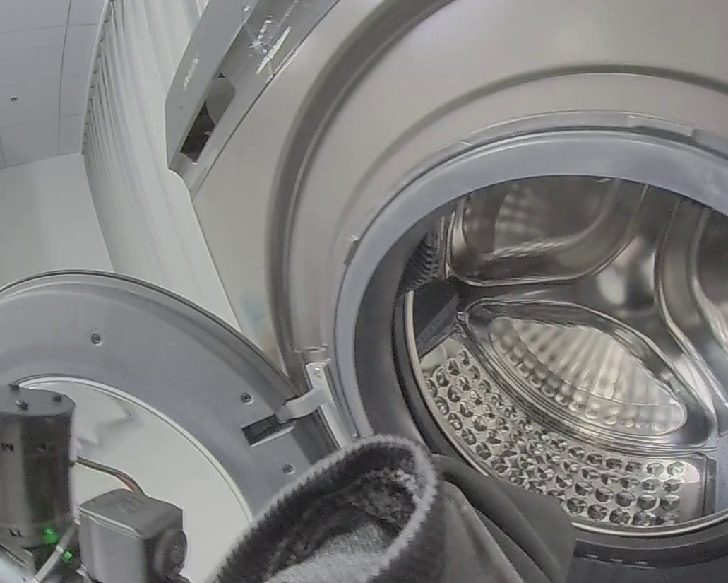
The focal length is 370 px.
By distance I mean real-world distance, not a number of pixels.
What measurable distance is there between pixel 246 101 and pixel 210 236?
6.41 inches

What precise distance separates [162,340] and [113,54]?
120.31 inches

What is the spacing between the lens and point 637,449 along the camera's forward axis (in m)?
0.391

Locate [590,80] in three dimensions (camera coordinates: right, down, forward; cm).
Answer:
(8.0, -7.7, 10.5)

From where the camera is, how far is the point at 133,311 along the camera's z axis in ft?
0.892

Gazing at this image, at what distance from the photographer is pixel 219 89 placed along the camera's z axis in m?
0.250

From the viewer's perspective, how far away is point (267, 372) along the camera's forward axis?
11.85 inches

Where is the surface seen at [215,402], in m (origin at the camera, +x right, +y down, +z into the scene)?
(-0.120, 0.088, 0.281)

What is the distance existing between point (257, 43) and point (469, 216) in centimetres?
37.5

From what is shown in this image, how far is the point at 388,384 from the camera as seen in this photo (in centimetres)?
30.2

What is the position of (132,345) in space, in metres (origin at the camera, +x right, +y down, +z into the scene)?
(-0.186, 0.043, 0.271)

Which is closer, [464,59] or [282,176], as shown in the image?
[464,59]

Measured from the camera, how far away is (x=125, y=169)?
90.74 inches

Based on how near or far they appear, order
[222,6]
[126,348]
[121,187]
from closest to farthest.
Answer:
1. [222,6]
2. [126,348]
3. [121,187]

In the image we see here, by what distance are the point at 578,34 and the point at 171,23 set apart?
1.921 metres

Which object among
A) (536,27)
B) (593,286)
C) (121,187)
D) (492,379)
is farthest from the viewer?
(121,187)

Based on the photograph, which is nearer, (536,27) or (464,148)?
(536,27)

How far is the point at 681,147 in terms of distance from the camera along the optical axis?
8.7 cm

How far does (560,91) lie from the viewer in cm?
11.4

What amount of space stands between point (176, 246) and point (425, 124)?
1.967 meters

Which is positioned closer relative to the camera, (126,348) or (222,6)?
(222,6)

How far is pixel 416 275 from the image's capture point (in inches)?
10.57

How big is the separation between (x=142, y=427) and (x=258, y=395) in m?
0.106
